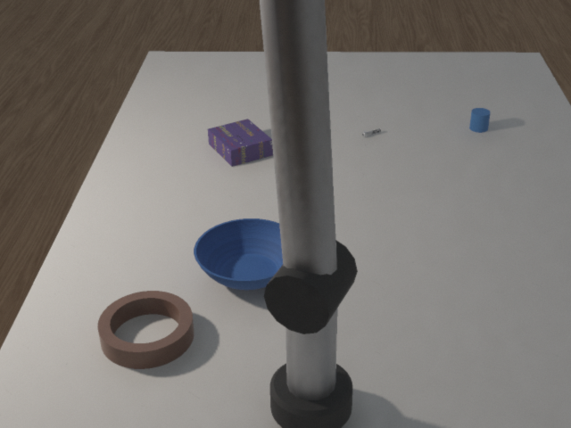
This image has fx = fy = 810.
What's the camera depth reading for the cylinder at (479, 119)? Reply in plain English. The estimated depth of the cylinder at (479, 119) from the camera is 127.5 cm.
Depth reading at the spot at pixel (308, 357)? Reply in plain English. Relative to the camera, the spot at pixel (308, 357) sits at a depth of 72.8 cm.
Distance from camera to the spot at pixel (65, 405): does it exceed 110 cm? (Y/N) N
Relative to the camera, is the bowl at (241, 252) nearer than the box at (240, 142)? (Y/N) Y
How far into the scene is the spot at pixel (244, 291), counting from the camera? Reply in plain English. From the lens, the spot at pixel (244, 291) is about 95.5 cm away.
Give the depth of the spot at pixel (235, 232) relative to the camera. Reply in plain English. In this image, the depth of the spot at pixel (235, 232) is roughly 101.4 cm.
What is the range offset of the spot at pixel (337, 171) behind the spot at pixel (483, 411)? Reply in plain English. The additional distance from the camera to the spot at pixel (337, 171), beyond the spot at pixel (483, 411), is 40.0 cm.
